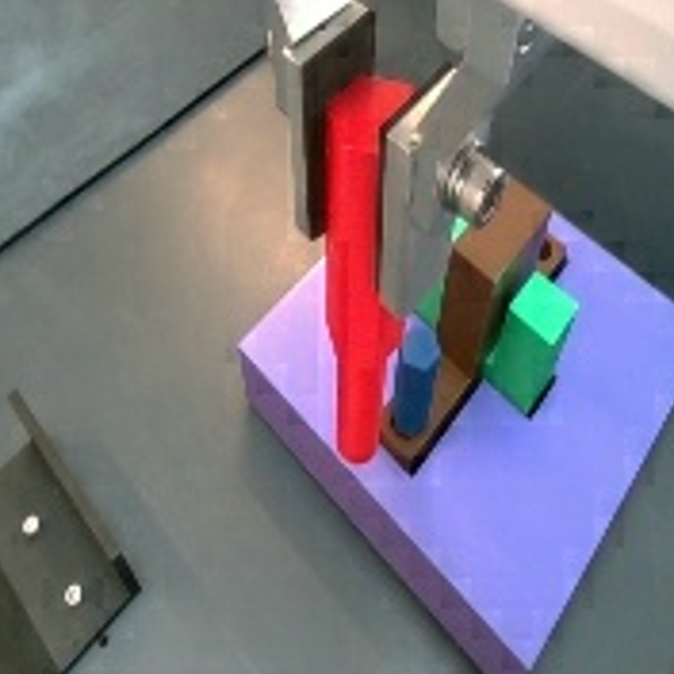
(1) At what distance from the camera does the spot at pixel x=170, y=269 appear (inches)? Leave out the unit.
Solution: 19.7
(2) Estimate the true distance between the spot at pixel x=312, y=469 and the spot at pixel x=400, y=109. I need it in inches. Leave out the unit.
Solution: 11.6
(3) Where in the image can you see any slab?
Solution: x=503, y=518
